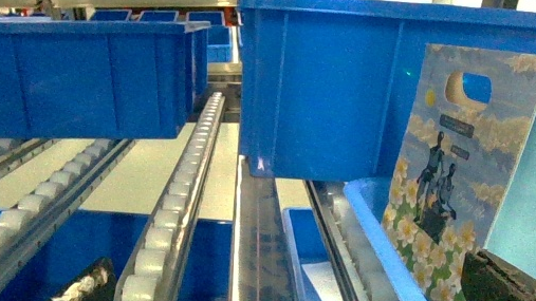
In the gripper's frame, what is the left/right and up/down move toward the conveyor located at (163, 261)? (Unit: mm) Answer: Aligning the claw with the conveyor located at (163, 261) in the gripper's frame takes 81 millimeters left and 160 millimeters down.
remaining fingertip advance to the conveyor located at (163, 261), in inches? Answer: The approach-axis offset between the TCP and the conveyor located at (163, 261) is 7.1 inches.
